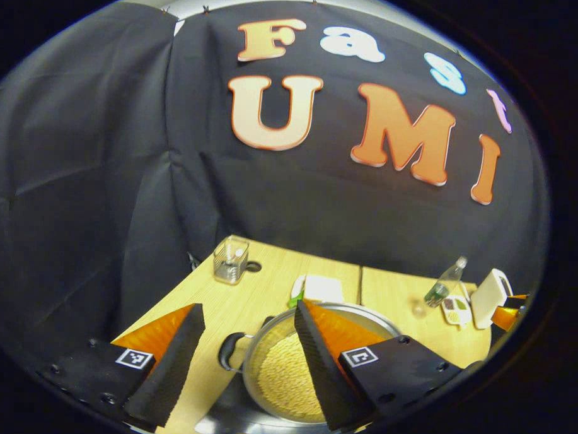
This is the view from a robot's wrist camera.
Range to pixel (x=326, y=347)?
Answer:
3.2 inches
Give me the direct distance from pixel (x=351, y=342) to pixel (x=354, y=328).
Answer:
0.7 inches
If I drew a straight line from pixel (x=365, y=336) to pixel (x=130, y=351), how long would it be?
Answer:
4.7 inches
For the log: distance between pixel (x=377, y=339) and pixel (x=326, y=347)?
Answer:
1.2 inches
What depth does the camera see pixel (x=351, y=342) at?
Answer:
3.3 inches
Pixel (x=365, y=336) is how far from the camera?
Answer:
3.5 inches
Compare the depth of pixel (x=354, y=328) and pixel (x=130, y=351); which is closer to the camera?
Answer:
pixel (x=130, y=351)
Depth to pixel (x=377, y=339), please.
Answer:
3.4 inches
